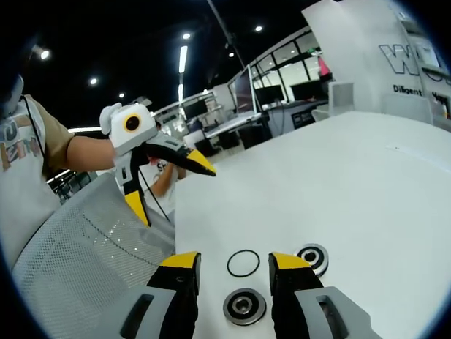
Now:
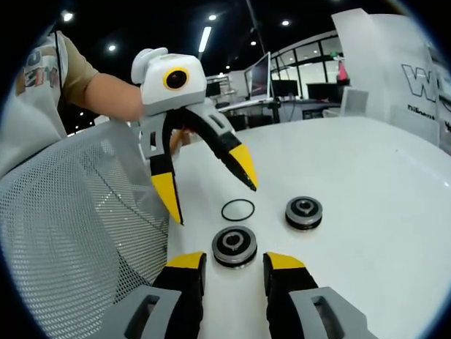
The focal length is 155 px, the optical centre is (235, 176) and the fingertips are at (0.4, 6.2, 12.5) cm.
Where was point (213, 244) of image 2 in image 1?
[224, 307]
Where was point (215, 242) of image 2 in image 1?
[226, 305]
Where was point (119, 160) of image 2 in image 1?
[116, 214]
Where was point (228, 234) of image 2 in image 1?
[237, 299]
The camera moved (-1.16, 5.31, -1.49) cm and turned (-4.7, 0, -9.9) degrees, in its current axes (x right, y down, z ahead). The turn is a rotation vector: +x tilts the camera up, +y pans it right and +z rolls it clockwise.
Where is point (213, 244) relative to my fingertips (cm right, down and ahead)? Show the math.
In image 1: (224, 307)
Lens distortion: too large to triangulate
Depth by eye ≈ 13.5 cm
Right of the camera ≈ -2.0 cm
Down from the camera ≈ 6.4 cm
From the fingertips = (right, down, depth) - fingertips = (-2.0, 6.4, 13.5) - (0.4, 6.2, 12.5) = (-2.4, 0.2, 1.0) cm
Between the fingers? maybe
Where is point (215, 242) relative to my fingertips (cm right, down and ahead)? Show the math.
In image 1: (226, 305)
Lens distortion: too large to triangulate
Depth by eye ≈ 13.7 cm
Right of the camera ≈ -1.8 cm
Down from the camera ≈ 6.3 cm
From the fingertips = (right, down, depth) - fingertips = (-1.8, 6.3, 13.7) - (0.4, 6.2, 12.5) = (-2.2, 0.1, 1.2) cm
Between the fingers? maybe
